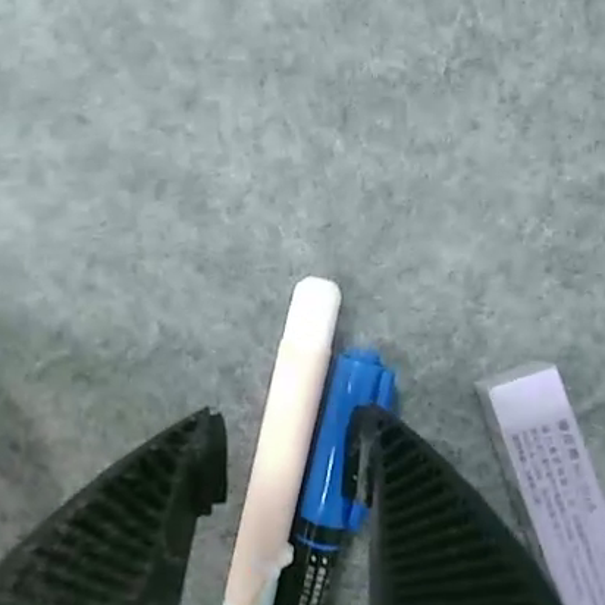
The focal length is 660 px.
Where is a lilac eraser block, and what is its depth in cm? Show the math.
Pixel: (555, 498)
Endpoints: (529, 518), (603, 492)
Apparent size = √((603 − 529)² + (518 − 492)²) = 78 px
Real size ≈ 1.6 cm
Depth = focal length × real size / apparent size = 660 × 1.6 / 78 = 13.5 cm
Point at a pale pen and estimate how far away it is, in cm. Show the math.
Pixel: (284, 381)
Endpoints: (248, 488), (297, 498)
Apparent size = √((297 − 248)² + (498 − 488)²) = 50 px
Real size ≈ 1.1 cm
Depth = focal length × real size / apparent size = 660 × 1.1 / 50 = 14.5 cm
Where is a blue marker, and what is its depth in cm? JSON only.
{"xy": [339, 439], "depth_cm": 14.6}
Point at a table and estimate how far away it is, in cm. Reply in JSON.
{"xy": [516, 146], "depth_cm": 15.0}
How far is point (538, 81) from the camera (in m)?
0.149
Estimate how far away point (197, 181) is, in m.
0.158
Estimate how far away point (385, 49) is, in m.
0.153
